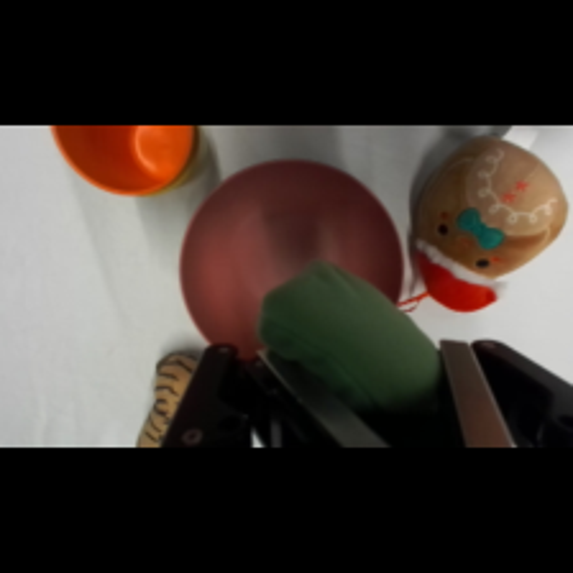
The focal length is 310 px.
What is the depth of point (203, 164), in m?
0.27
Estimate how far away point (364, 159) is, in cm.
27.9
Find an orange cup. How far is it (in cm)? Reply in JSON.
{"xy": [129, 154], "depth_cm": 25.1}
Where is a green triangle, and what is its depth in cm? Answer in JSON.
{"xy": [351, 338], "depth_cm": 10.1}
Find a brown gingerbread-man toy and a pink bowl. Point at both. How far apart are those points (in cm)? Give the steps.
Brown gingerbread-man toy: pixel (492, 211), depth ≈ 22.2 cm
Pink bowl: pixel (282, 244), depth ≈ 28.8 cm
Gap across the image ≈ 15.2 cm
Depth gap = 28.8 - 22.2 = 6.6 cm
Distance = sqrt(gap across the image^2 + depth gap^2) = sqrt(15.2^2 + 6.6^2) = 16.6 cm
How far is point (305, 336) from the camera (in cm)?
10.3
